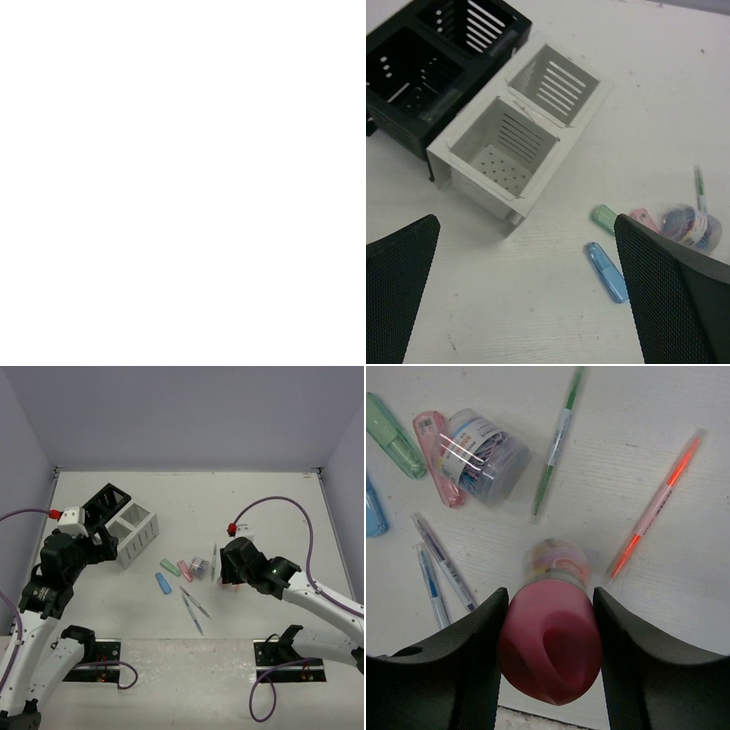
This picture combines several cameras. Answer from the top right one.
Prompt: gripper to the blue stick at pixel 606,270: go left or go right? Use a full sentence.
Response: The blue stick at pixel 606,270 lies to the gripper's right.

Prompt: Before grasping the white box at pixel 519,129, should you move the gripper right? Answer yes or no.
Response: No

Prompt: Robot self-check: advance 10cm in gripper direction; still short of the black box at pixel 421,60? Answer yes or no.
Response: Yes

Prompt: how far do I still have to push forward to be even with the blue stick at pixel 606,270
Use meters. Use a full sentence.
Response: Depth-wise, along the approach, the blue stick at pixel 606,270 lies in front of the fingers by 0.090m.

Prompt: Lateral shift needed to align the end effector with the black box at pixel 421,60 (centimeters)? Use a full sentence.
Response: Measured left/right from the fingertips, the black box at pixel 421,60 sits 12.1cm left.

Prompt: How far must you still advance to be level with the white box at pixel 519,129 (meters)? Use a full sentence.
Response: The approach-axis offset between the TCP and the white box at pixel 519,129 is 0.171m.

